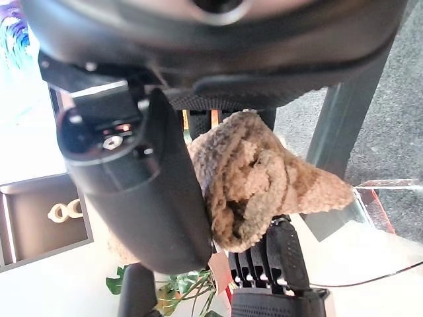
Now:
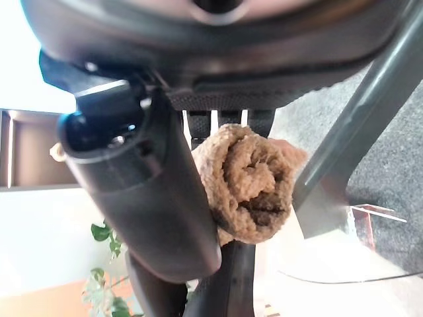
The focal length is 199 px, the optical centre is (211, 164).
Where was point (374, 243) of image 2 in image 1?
[389, 224]
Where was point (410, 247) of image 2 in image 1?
[422, 220]
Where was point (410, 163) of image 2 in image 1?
[397, 141]
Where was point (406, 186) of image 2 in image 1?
[400, 163]
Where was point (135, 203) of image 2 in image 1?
on the gripper
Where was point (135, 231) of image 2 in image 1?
on the gripper
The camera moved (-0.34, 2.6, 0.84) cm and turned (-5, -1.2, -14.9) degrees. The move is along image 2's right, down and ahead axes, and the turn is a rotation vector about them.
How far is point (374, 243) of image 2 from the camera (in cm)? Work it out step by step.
In image 1: (389, 224)
Lens distortion: small
With the camera's turn undone = (389, 224) rotated by (5, 1.2, 14.9) degrees = (372, 250)
Shift in y = 250 − 243 = 7 px, too small to triangulate
Depth ≈ 60.2 cm
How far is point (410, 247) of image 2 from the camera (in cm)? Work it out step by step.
In image 1: (422, 220)
Lens distortion: small
With the camera's turn undone = (422, 220) rotated by (5, 1.2, 14.9) degrees = (405, 255)
Shift in y = 255 − 247 = 8 px, too small to triangulate
Depth ≈ 52.6 cm
